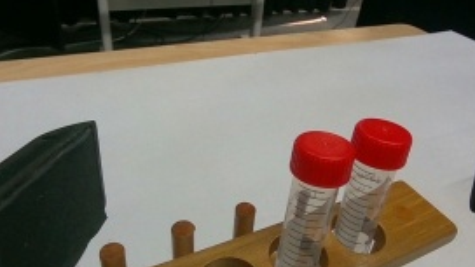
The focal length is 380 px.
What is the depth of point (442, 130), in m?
0.397
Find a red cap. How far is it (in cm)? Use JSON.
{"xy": [322, 159], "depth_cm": 12.0}
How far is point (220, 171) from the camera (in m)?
0.309
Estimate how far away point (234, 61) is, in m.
0.482
